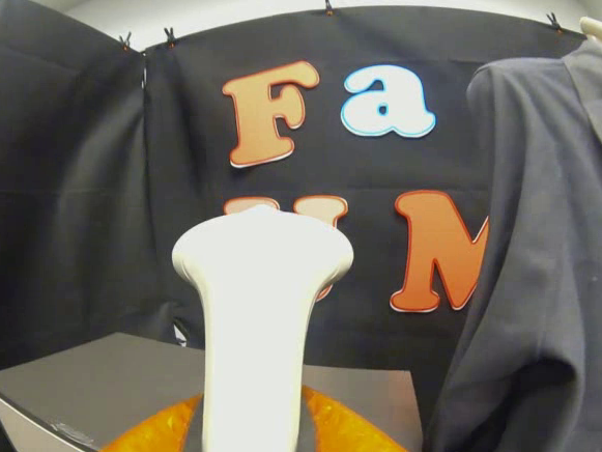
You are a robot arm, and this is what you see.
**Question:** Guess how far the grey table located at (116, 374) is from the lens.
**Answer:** Roughly 36.6 centimeters.

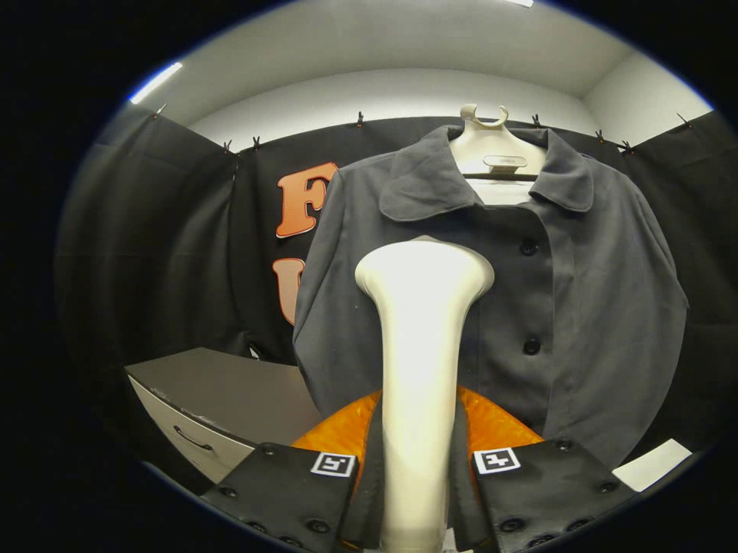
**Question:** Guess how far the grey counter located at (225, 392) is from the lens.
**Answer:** Roughly 38.1 centimeters.

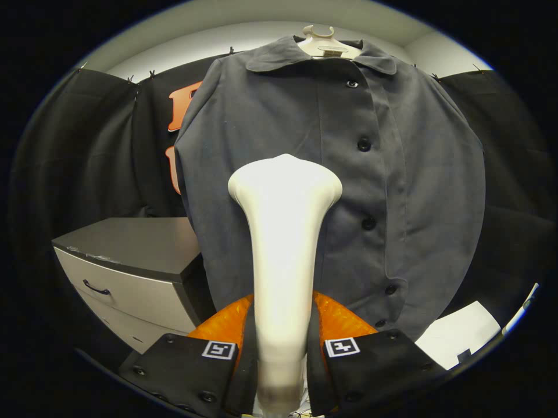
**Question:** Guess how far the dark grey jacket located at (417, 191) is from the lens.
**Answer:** Roughly 19.5 centimeters.

